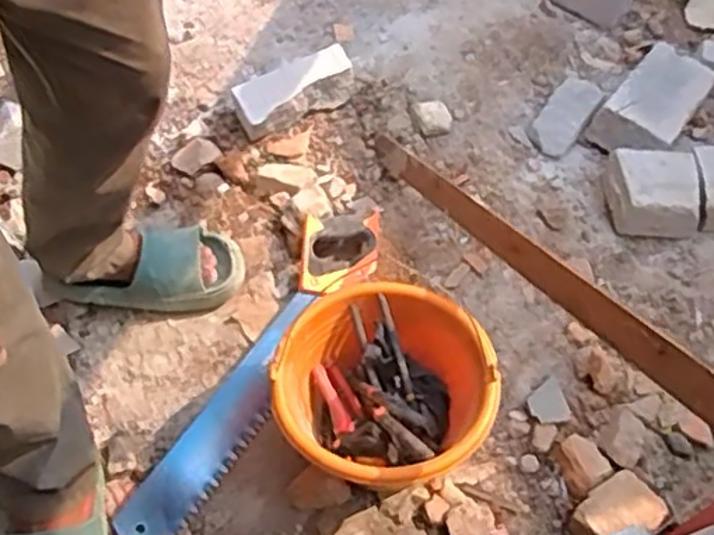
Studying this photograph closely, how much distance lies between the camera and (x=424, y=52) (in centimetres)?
147.6

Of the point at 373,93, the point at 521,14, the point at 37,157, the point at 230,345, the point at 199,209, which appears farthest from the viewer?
the point at 521,14

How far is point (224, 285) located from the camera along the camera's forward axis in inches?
45.06

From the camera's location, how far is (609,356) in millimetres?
1109

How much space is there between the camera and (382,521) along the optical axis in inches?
38.63

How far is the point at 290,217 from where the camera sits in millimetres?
1197

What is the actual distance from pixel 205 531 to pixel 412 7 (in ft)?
3.460

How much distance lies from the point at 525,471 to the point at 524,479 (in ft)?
0.036

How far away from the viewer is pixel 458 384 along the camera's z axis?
3.164 feet

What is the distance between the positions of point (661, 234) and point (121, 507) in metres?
0.901

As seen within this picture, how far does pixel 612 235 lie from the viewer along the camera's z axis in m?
1.264

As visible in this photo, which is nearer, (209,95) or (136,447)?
(136,447)

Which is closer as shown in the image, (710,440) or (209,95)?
(710,440)

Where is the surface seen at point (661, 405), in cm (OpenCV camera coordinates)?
(41.4, 18.7, 108.3)

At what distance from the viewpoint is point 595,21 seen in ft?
5.226

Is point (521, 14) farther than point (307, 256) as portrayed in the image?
Yes

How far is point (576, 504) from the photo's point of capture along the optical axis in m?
0.984

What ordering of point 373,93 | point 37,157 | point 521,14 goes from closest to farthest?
point 37,157 → point 373,93 → point 521,14

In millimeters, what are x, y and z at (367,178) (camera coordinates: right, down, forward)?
(17, -145, 1304)

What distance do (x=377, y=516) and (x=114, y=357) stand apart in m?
0.440

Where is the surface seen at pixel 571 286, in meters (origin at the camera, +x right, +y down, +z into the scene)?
(0.209, 0.018, 0.777)

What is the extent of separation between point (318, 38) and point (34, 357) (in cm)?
93.5

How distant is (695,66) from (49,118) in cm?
115.2
